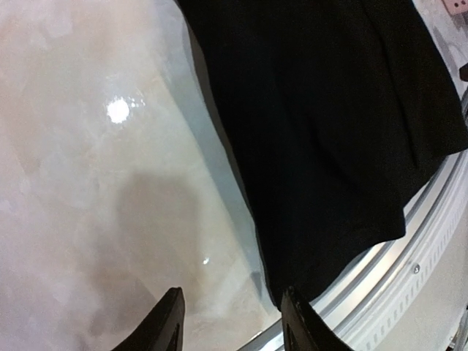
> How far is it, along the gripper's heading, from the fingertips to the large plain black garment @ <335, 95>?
8.2 cm
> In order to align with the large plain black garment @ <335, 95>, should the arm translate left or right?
right
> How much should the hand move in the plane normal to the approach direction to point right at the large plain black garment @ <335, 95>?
6.2 cm to the right / 7.1 cm up
